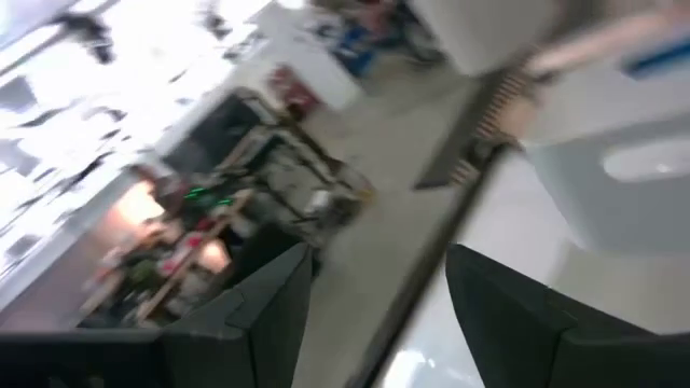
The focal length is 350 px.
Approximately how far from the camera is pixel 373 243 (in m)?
2.50

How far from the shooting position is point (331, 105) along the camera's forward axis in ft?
15.12

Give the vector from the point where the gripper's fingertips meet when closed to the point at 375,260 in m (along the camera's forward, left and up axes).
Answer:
(2.217, -0.173, -0.401)

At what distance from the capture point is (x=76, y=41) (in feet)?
10.57

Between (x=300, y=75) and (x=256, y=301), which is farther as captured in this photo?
(x=300, y=75)

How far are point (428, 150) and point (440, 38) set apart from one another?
7.916 ft

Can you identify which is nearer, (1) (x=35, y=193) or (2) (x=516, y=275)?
(2) (x=516, y=275)

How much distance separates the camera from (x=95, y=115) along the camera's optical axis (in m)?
3.36

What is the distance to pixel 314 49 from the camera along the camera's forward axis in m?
4.42

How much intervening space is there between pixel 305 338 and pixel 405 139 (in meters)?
2.02

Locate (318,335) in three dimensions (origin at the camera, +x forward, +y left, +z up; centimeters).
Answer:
(221.1, 18.8, -88.0)

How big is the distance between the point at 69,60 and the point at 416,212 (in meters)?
3.46

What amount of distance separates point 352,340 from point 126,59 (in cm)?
344.9

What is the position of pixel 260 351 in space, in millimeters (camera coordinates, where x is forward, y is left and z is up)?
(62, 16, -28)

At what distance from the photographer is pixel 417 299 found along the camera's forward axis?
0.56 meters

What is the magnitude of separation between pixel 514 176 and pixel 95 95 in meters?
4.00

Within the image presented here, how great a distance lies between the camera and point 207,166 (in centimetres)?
320.6

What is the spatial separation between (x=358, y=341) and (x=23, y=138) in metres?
3.49

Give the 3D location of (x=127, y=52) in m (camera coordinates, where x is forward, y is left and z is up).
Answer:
(3.441, 2.195, 1.443)

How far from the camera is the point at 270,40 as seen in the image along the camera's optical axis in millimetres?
4167

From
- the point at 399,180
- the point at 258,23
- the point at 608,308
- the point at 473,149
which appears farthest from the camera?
the point at 258,23

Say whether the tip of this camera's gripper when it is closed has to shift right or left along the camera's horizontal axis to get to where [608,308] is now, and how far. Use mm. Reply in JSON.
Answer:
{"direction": "right", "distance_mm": 252}

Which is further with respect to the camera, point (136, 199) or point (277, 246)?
point (136, 199)

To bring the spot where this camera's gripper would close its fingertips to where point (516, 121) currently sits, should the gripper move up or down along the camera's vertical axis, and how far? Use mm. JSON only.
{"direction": "up", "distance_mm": 159}

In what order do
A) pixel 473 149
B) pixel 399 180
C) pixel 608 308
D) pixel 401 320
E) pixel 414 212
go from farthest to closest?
pixel 399 180
pixel 414 212
pixel 473 149
pixel 401 320
pixel 608 308

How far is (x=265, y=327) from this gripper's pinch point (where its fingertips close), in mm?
52

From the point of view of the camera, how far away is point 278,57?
4.24 metres
